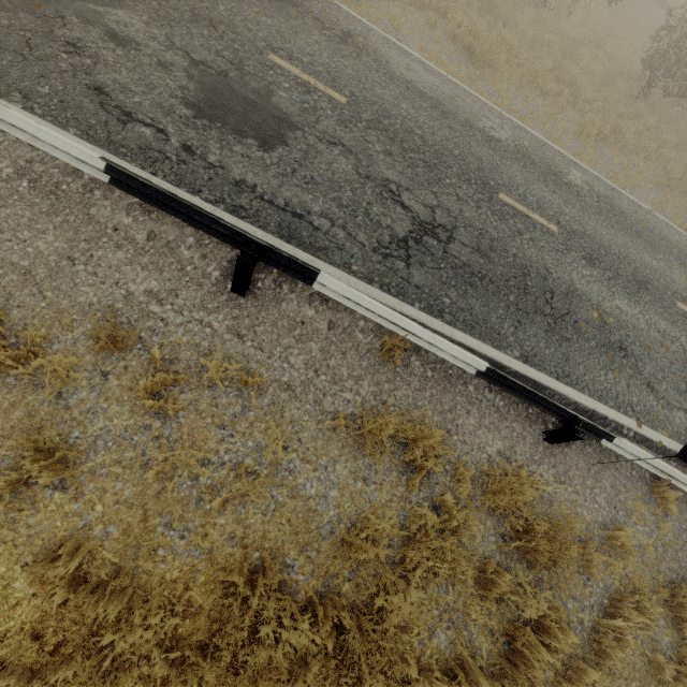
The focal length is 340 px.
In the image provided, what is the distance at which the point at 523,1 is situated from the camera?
1222cm

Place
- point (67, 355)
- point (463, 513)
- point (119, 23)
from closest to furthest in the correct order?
point (67, 355)
point (463, 513)
point (119, 23)

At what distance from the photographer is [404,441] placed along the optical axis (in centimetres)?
438

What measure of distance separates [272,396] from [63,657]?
2694mm

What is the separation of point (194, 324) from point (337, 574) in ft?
10.3

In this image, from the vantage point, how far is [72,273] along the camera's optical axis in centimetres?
377

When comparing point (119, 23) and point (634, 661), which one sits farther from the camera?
point (119, 23)

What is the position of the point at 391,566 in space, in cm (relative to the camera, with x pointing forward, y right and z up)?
(376, 52, -244)

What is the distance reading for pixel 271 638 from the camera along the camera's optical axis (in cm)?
310

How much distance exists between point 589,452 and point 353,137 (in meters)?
6.52

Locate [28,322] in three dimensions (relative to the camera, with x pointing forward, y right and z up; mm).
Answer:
(3441, -3156, 210)

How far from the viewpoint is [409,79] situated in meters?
7.60

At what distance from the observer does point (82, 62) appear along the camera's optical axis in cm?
464

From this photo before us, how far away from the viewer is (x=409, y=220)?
5.72 metres

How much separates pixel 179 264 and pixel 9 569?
10.7ft

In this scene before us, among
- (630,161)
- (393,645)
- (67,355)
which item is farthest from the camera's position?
(630,161)

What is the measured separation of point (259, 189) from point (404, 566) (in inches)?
199

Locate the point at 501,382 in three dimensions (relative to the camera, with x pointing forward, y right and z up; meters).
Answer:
(4.71, 2.17, -0.54)

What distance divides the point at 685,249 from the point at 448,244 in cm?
833

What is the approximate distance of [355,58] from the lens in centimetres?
711

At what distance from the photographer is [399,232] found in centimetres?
555

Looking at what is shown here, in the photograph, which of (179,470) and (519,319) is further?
(519,319)

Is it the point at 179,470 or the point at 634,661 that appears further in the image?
the point at 634,661
